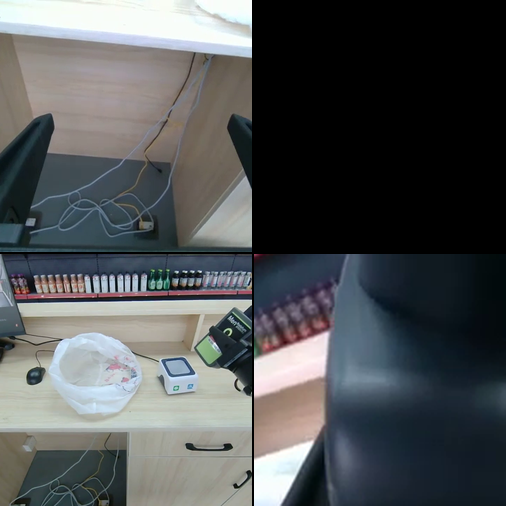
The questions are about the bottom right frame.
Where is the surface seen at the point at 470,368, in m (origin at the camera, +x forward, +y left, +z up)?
(0.055, -0.009, 0.001)

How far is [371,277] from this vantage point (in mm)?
62

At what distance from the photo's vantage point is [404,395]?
0.177 ft

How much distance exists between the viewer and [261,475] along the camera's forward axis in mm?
495

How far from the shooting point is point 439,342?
58 millimetres

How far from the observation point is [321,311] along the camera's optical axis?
2.316 m

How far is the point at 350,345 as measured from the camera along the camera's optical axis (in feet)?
0.195

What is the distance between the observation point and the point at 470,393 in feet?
0.176

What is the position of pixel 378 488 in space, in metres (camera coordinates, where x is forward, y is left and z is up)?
(0.055, 0.000, -0.011)

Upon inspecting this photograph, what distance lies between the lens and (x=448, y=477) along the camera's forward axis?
0.053 metres

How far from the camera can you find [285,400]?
0.714 m

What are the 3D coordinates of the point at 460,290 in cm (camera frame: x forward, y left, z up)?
(5.6, -0.8, 0.9)
